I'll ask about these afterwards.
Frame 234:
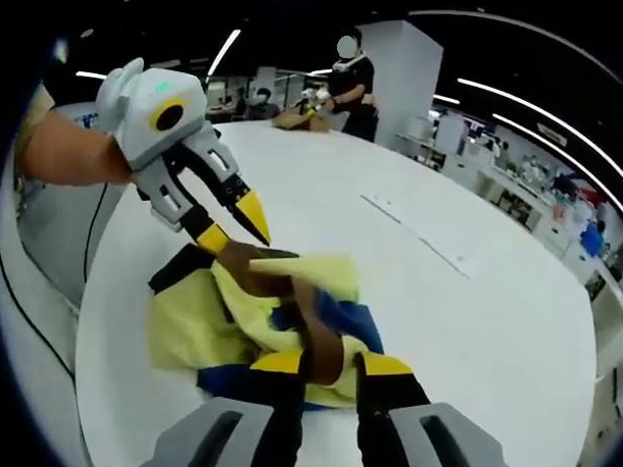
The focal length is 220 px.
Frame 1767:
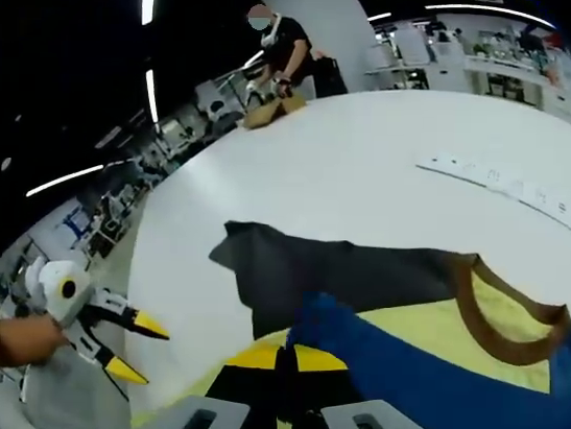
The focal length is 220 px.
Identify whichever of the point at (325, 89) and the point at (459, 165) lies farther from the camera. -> Between the point at (325, 89) and the point at (459, 165), the more distant from the lens is the point at (325, 89).
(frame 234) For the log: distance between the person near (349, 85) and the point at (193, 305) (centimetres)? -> A string stretched from the person near (349, 85) to the point at (193, 305) would measure 170.7 centimetres.
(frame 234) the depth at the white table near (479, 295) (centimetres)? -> The distance between the lens and the white table near (479, 295) is 25.3 centimetres.
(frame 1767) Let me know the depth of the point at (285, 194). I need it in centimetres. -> The distance between the lens and the point at (285, 194) is 40.3 centimetres.
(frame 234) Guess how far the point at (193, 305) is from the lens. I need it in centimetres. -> Looking through the camera, the point at (193, 305) is about 16.4 centimetres away.
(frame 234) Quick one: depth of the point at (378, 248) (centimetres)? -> The camera is separated from the point at (378, 248) by 32.3 centimetres.
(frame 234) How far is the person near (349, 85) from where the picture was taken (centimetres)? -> The distance from the camera to the person near (349, 85) is 133.5 centimetres.
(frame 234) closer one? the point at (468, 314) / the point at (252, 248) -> Checking the point at (468, 314) against the point at (252, 248), the one with less depth is the point at (252, 248).
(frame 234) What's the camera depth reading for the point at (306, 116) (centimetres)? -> The point at (306, 116) appears at a camera distance of 119.7 centimetres.
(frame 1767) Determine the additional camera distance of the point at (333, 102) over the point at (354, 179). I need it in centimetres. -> Compared with the point at (354, 179), the point at (333, 102) is farther from the lens by 55.2 centimetres.
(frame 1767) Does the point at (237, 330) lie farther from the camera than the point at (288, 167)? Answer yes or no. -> No
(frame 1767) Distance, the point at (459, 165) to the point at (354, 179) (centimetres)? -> Measured in 3D, the distance from the point at (459, 165) to the point at (354, 179) is 18.2 centimetres.
